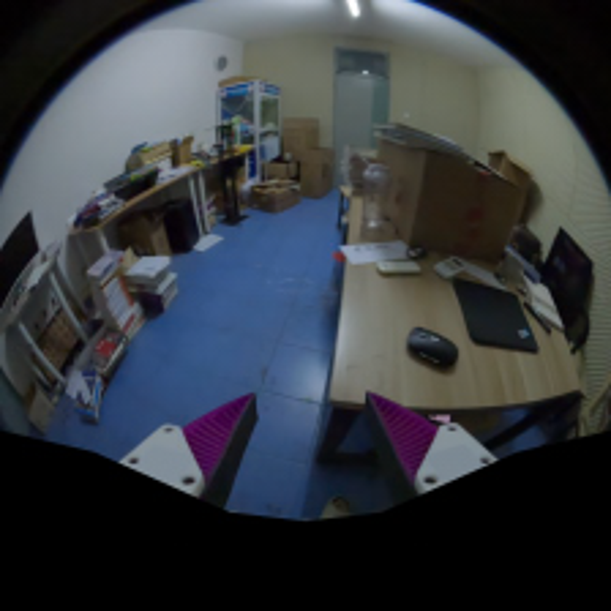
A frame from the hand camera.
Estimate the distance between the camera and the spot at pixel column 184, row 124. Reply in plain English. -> About 188 centimetres.
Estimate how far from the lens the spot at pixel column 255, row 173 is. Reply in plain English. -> It's about 292 centimetres away.
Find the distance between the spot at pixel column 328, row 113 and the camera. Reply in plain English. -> 278 centimetres from the camera.
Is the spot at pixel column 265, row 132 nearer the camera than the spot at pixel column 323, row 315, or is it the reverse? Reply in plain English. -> The nearer one is the spot at pixel column 323, row 315.
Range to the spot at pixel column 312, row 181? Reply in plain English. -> Approximately 300 centimetres.
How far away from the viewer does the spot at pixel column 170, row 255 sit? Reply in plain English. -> That's 195 centimetres.
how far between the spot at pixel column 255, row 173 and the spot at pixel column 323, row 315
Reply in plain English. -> Roughly 253 centimetres.
